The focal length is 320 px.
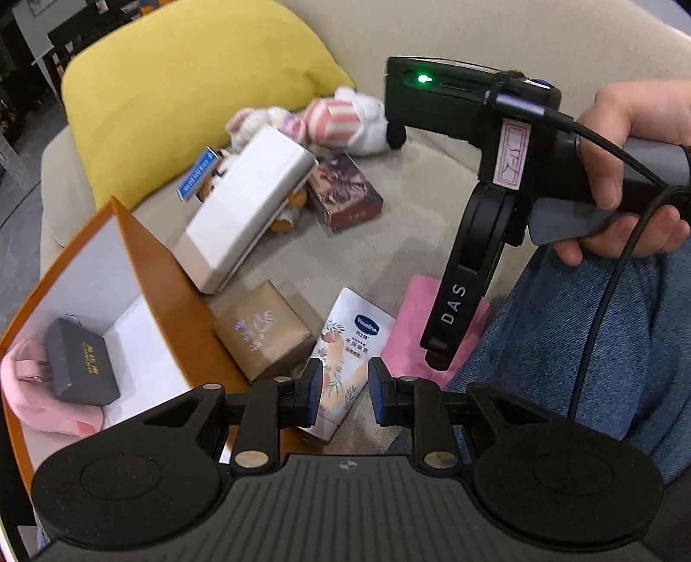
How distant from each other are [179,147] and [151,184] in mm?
64

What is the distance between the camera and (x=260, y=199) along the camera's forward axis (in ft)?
0.869

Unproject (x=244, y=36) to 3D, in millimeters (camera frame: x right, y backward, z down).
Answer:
(-160, -374, -393)

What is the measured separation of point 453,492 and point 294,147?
272 millimetres

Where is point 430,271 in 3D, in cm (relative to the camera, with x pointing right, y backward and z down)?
(7.7, -29.9, -1.9)

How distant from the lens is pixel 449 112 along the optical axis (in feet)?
0.415

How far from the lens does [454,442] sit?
0.068 meters

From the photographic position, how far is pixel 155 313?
17.1 cm

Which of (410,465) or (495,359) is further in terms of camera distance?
(495,359)

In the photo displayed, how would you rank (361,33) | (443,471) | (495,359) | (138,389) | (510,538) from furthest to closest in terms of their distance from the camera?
(361,33), (138,389), (495,359), (443,471), (510,538)

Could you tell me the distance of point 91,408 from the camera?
9.26 inches

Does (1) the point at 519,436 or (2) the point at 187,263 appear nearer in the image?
(1) the point at 519,436

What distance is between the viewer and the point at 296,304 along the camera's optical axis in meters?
0.295

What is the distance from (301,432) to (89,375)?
0.685 feet

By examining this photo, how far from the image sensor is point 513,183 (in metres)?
0.127

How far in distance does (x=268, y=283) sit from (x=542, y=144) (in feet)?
0.682

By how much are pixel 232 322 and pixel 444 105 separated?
20.3 centimetres

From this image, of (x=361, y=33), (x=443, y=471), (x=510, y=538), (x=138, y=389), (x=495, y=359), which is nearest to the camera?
(x=510, y=538)

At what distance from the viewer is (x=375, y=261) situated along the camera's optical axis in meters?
0.308

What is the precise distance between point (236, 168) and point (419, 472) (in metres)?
0.294

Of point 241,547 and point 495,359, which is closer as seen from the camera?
point 241,547

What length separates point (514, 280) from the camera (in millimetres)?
293

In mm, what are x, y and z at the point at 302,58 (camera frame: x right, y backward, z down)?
(-70, -408, -358)
